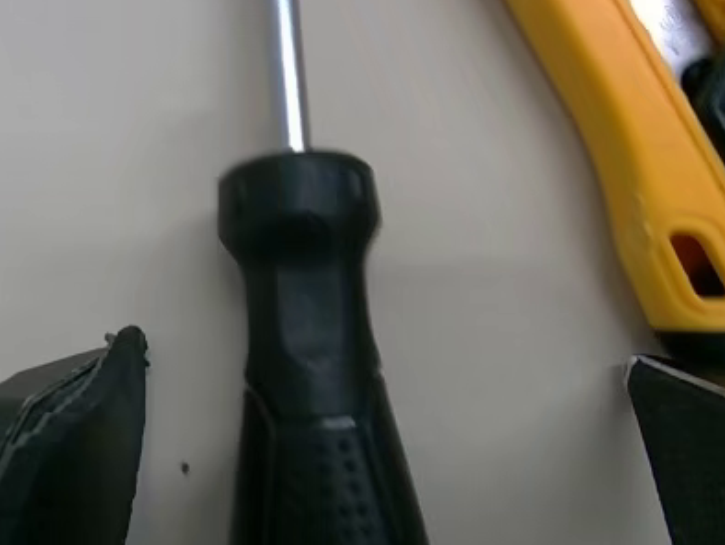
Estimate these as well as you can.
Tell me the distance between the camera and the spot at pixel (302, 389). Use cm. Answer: 8.8 centimeters
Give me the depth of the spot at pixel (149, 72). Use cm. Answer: 10.4 centimeters
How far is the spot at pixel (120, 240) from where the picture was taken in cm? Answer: 10.2 centimeters
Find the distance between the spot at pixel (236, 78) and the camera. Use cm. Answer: 10.4 centimeters
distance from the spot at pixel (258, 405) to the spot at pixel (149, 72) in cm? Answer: 5.0 centimeters
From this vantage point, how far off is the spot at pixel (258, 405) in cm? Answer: 8.9 centimeters
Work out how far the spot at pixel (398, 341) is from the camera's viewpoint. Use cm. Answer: 10.1 centimeters
